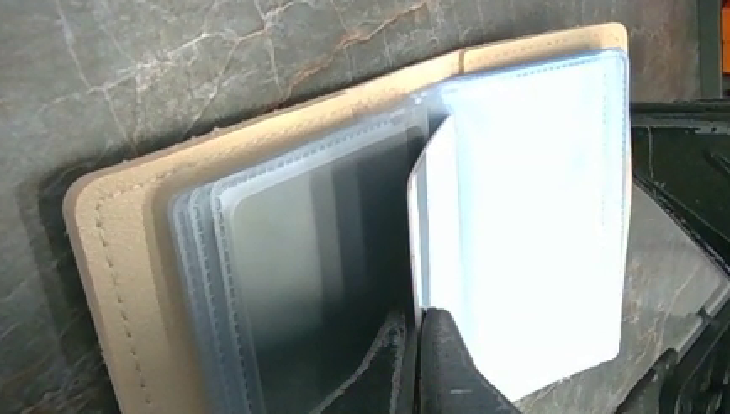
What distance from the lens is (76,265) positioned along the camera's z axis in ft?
0.354

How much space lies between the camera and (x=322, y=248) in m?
0.138

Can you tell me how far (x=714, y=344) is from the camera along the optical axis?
409 millimetres

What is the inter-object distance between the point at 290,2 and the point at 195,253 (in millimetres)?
48

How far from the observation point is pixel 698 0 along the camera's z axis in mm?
316

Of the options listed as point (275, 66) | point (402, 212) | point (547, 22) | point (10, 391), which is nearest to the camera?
point (10, 391)

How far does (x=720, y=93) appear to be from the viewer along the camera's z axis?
33.6cm

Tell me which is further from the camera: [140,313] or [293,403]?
[293,403]

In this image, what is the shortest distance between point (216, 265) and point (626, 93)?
0.120 metres

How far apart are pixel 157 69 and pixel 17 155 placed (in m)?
0.024

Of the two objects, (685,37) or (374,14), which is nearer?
(374,14)

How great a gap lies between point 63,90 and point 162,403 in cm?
4.9

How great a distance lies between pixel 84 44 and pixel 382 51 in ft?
0.215

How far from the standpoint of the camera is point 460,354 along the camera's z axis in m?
0.115

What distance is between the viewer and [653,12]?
275 millimetres

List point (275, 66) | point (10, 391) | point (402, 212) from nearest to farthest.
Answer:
point (10, 391)
point (275, 66)
point (402, 212)

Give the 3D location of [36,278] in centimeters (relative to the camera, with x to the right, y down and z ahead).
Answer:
(-4.5, 1.0, 10.3)

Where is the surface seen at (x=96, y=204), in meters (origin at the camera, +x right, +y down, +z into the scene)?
(-0.037, 0.000, 0.104)

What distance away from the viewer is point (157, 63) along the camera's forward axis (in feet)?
0.372

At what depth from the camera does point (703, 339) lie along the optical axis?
0.409 meters

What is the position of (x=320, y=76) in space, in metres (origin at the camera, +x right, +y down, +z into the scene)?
(-0.008, -0.025, 0.141)

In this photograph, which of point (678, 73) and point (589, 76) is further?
point (678, 73)
